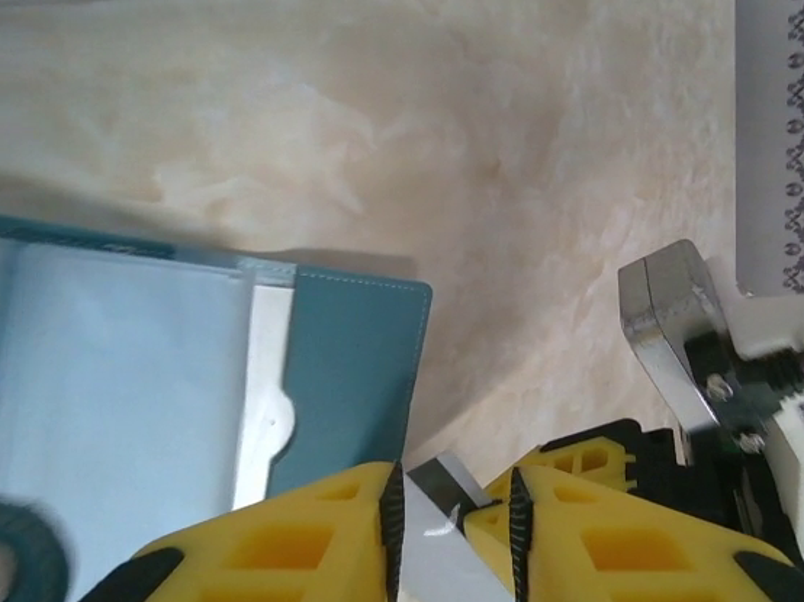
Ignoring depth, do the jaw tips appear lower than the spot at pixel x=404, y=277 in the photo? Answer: Yes.
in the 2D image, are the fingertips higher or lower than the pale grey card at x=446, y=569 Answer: Higher.
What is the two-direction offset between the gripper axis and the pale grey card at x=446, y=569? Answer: Left 4mm, down 126mm.
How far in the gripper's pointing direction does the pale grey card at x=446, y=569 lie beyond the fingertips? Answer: Approx. 81mm.
